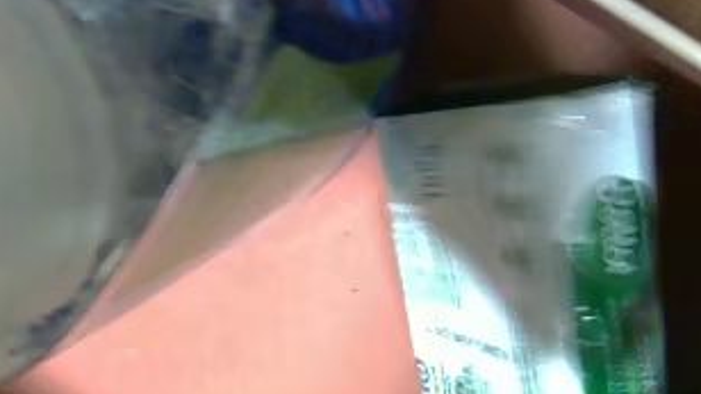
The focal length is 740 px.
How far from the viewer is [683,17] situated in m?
0.16

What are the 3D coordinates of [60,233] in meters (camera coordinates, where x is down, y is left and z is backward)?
(0.004, 0.031, -0.077)

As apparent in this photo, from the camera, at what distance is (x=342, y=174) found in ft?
0.59

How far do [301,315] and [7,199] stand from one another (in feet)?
0.42

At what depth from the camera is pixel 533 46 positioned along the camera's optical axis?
16.5cm

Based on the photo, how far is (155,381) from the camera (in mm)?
211

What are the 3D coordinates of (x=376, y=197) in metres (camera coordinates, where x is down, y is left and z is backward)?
(0.000, -0.006, -0.180)

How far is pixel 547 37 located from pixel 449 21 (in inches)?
0.86

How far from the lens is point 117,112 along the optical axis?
0.08 meters

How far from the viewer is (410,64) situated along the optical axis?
17.3 cm

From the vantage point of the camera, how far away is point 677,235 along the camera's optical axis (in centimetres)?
16.4

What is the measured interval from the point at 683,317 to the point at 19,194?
146mm

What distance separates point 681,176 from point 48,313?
133 millimetres

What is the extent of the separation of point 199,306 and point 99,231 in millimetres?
125

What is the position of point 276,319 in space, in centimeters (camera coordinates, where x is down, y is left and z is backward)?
(3.3, 2.0, -19.5)

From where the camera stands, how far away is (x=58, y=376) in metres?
0.22

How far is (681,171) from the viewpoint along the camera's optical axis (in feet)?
0.53
